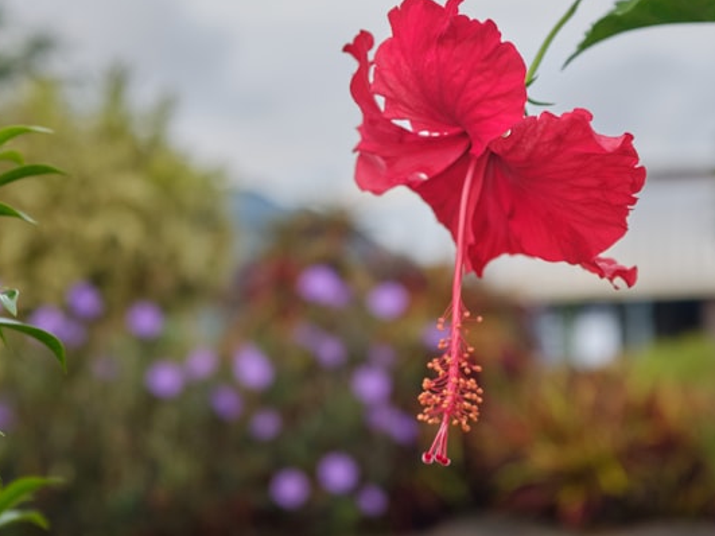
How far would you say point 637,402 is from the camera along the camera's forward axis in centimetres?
490

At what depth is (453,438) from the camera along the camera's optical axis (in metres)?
5.04

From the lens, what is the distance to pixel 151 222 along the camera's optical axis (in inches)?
262

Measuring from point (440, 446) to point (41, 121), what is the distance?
6.49 m

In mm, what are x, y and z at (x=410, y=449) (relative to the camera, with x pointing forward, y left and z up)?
(4838, -221, -755)

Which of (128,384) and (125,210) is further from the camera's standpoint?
(125,210)

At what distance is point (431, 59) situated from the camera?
1.81 feet

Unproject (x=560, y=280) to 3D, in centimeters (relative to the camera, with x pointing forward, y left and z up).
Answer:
(1367, -243, -15)

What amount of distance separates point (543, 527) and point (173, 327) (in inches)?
77.1

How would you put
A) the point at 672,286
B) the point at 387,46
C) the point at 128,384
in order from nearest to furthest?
the point at 387,46
the point at 128,384
the point at 672,286

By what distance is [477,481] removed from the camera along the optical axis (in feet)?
16.6

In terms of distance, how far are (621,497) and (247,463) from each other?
4.90 ft

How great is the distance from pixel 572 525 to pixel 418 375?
1.03 metres

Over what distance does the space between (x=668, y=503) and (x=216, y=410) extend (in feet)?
6.08

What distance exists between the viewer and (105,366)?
473 cm

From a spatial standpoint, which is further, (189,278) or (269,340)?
(189,278)

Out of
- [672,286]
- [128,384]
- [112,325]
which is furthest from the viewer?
[672,286]

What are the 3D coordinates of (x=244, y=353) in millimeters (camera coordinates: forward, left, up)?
(4714, 456, -345)

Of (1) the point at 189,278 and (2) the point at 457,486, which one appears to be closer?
(2) the point at 457,486

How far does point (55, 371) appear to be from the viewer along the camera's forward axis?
187 inches

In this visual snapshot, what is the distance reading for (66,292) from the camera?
6226 millimetres

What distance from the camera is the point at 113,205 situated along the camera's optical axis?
654 cm

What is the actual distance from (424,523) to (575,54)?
431 cm
